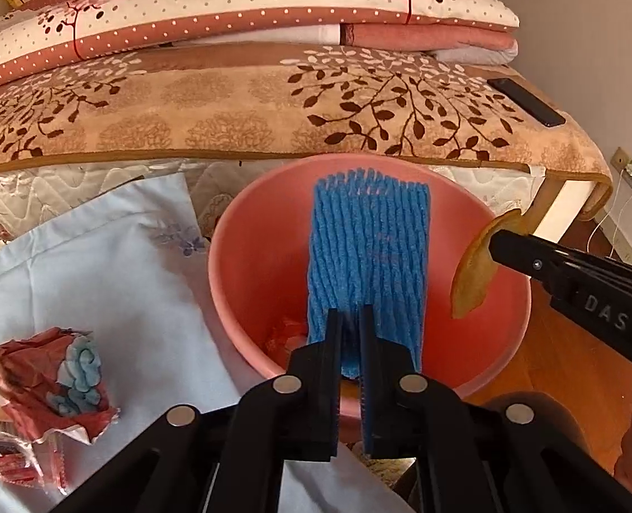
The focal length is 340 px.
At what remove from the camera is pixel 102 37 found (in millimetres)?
435

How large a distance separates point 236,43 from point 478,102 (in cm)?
42.3

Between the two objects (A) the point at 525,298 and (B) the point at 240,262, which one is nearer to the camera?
(A) the point at 525,298

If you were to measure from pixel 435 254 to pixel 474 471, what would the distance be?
0.29 metres

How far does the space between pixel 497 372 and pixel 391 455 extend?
13.4 centimetres

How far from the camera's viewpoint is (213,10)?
442 mm

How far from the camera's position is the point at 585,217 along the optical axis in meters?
0.52

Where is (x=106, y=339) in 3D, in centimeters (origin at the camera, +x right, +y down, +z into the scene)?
(-14.7, 6.0, 20.3)

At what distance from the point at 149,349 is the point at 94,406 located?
57 millimetres

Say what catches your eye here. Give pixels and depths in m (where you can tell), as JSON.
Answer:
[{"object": "orange peel", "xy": [471, 280]}, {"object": "pink basin", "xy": [237, 274], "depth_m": 0.243}, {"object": "pale blue cloth", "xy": [125, 263], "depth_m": 0.239}, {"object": "blue foam net sleeve", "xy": [369, 252]}]

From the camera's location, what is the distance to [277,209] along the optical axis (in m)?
0.29

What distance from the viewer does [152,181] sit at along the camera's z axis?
0.29 m

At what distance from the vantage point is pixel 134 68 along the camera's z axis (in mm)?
445

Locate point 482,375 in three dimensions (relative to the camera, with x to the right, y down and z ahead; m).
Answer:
(0.091, 0.069, 0.168)

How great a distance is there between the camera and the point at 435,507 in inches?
1.86

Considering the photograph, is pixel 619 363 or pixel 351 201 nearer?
pixel 351 201

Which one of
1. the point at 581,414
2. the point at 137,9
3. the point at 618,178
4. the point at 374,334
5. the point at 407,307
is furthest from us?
the point at 618,178

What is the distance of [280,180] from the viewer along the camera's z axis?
276 millimetres
